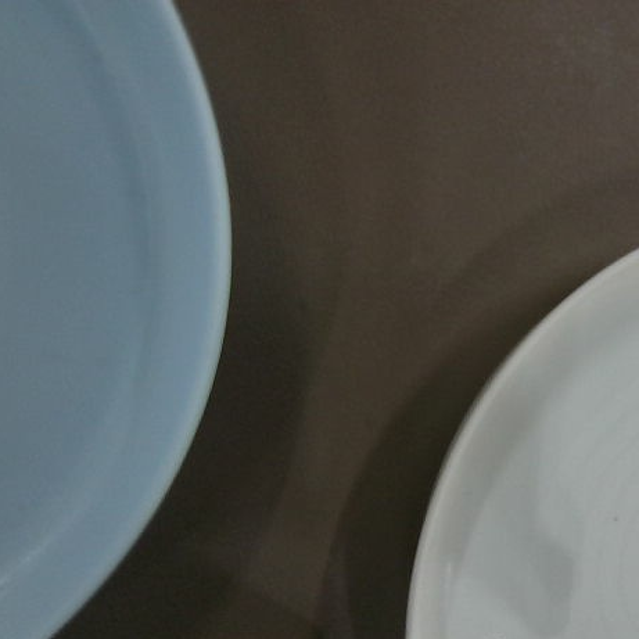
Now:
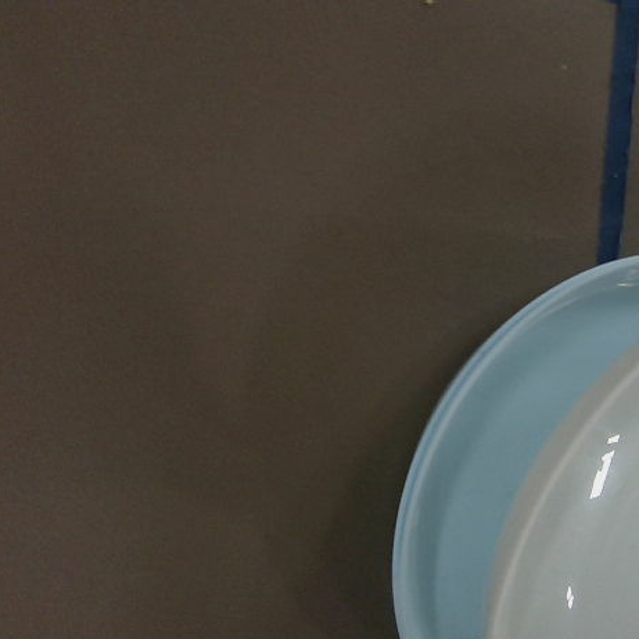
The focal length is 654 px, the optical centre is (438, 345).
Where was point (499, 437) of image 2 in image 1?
out of view
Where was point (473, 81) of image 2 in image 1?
out of view
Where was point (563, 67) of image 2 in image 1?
out of view
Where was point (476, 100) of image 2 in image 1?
out of view
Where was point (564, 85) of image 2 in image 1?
out of view
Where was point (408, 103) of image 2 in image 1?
out of view
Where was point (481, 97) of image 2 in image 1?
out of view
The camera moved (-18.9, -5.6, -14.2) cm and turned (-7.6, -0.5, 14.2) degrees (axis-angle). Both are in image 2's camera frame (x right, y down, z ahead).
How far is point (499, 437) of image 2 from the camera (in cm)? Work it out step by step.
Same point in image 1: out of view, so can't triangulate
Estimated depth ≈ 22.9 cm
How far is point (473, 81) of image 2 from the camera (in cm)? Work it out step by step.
Same point in image 1: out of view, so can't triangulate
Estimated depth ≈ 21.6 cm
